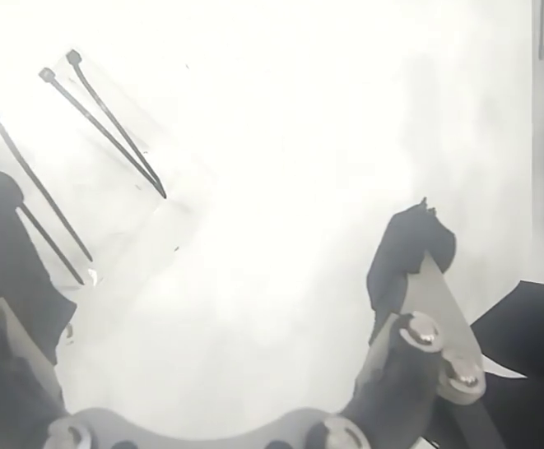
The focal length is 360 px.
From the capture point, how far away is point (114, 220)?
20.0cm

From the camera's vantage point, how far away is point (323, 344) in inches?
12.89

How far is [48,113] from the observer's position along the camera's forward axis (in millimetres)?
167

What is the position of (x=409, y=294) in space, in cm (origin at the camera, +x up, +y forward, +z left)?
(-1.7, 9.9, -3.2)

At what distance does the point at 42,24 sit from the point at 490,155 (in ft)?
1.43

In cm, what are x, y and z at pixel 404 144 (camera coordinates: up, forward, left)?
(7.3, 34.4, -11.1)

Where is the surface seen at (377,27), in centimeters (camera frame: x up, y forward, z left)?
(15.7, 29.7, -7.9)

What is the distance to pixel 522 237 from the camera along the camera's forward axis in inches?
19.96

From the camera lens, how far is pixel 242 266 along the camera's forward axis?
0.859 feet

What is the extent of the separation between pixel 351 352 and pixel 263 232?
0.15 meters

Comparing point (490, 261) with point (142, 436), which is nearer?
point (142, 436)

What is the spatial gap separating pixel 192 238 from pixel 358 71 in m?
0.18

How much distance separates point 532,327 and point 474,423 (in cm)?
69.5

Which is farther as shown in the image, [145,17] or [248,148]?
[248,148]

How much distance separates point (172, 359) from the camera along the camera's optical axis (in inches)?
9.48

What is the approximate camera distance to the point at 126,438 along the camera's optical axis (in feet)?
0.20

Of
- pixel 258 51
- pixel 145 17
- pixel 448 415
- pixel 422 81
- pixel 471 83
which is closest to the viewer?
pixel 448 415

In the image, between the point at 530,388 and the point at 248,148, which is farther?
the point at 530,388

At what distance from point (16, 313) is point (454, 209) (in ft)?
1.35

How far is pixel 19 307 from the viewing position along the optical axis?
0.08 metres

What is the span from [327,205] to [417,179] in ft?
0.36

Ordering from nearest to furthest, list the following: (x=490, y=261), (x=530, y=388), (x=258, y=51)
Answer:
(x=258, y=51)
(x=490, y=261)
(x=530, y=388)

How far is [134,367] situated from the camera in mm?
225
